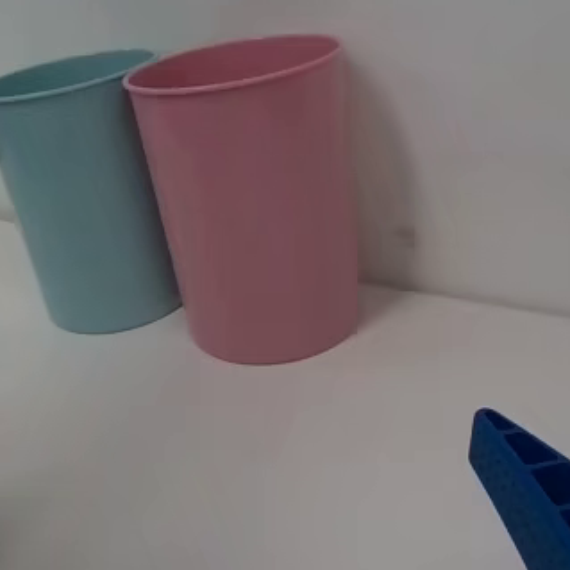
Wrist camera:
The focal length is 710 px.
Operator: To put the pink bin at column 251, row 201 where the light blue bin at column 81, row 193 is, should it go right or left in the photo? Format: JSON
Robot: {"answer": "left"}
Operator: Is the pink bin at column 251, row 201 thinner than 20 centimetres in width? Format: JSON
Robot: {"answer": true}
